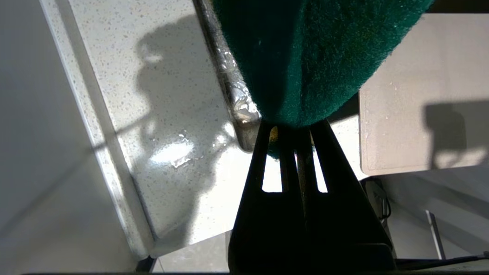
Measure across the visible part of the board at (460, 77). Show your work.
Actual size ≈ 21.7 cm
Edge pixels: (460, 14), (460, 166)
Size in pixels = 166 - 14 = 152 px
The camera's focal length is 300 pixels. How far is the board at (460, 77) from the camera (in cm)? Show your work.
Depth = focal length · actual size / size in pixels = 300 · 21.7 / 152 = 42.8 cm
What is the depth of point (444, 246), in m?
0.924
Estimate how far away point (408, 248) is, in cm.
115.4
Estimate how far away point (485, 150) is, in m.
0.436
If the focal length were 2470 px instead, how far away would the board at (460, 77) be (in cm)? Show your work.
Depth = focal length · actual size / size in pixels = 2470 · 21.7 / 152 = 352.6 cm
